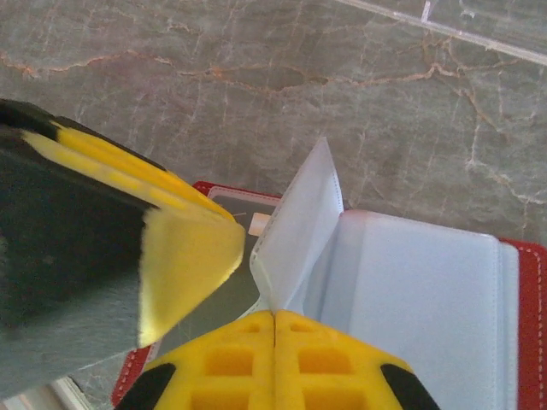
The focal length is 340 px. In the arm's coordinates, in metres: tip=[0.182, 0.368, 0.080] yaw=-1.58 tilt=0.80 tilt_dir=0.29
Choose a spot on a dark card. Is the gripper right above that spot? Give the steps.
Dark card: at (224, 299)
Going straight down, the gripper lands at: (318, 318)
Gap right in the image ~ -0.041 m
Gap up in the image ~ 0.009 m
Image right, in the arm's axes = (cos(yaw), sin(yaw)) = (cos(-1.58), sin(-1.58)) = (-0.009, -1.000)
Image up, in the arm's axes = (-sin(yaw), cos(yaw)) = (1.000, -0.009)
Move = gap right * image right + gap up * image up = -0.041 * (-0.009, -1.000) + 0.009 * (1.000, -0.009) = (0.009, 0.041) m
New position = tip + move = (0.182, 0.368) + (0.009, 0.041) = (0.191, 0.409) m
Distance to move = sqrt(0.009**2 + 0.041**2) = 0.042 m
Lined up (within 0.02 m)? 0.042 >= 0.02, so no
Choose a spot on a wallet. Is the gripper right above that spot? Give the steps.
Wallet: at (532, 324)
Going straight down, the gripper lands at: (318, 318)
Gap right in the image ~ 0.082 m
Gap up in the image ~ -0.001 m
Image right, in the arm's axes = (cos(yaw), sin(yaw)) = (cos(-1.58), sin(-1.58)) = (-0.009, -1.000)
Image up, in the arm's axes = (-sin(yaw), cos(yaw)) = (1.000, -0.009)
Move = gap right * image right + gap up * image up = 0.082 * (-0.009, -1.000) + (-0.001) * (1.000, -0.009) = (-0.002, -0.082) m
New position = tip + move = (0.182, 0.368) + (-0.002, -0.082) = (0.180, 0.286) m
Distance to move = sqrt((-0.002)**2 + (-0.082)**2) = 0.082 m
Lined up (within 0.02 m)? 0.082 >= 0.02, so no
